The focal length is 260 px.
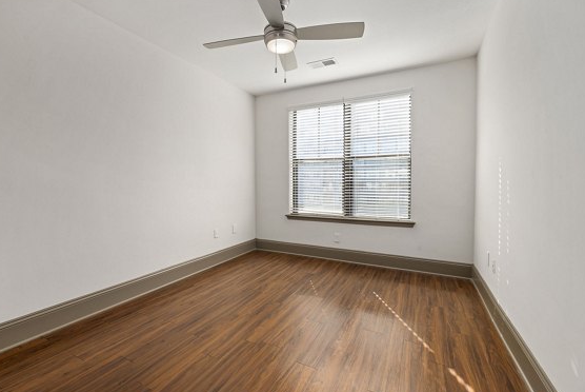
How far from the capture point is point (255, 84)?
404 cm

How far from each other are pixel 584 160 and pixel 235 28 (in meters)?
2.65

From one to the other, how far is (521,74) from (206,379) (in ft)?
9.04

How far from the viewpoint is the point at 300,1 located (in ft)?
7.12

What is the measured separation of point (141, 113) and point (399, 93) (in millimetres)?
3173

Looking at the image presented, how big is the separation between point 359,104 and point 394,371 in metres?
3.28

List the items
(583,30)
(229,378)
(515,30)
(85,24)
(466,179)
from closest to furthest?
1. (583,30)
2. (229,378)
3. (515,30)
4. (85,24)
5. (466,179)

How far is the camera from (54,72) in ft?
6.68

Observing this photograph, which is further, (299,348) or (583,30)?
(299,348)

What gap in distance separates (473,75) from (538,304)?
2.80m

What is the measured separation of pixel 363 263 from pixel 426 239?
2.98 ft

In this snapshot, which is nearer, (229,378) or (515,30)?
(229,378)

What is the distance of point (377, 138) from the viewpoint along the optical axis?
376cm

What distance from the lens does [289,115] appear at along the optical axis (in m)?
4.38

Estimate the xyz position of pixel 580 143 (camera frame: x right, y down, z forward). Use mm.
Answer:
(1180, -214, 1129)

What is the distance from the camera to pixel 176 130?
3.12 metres

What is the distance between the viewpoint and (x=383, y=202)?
3762mm

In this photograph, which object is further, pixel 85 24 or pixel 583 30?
pixel 85 24

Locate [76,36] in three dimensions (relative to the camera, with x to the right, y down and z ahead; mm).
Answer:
(-1821, -1340, 2164)

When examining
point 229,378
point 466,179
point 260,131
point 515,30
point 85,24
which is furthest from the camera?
point 260,131

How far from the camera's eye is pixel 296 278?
3288 mm

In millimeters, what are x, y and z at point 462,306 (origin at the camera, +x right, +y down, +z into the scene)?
(1626, 1057, 2598)

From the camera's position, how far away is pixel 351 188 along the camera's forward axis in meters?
3.96
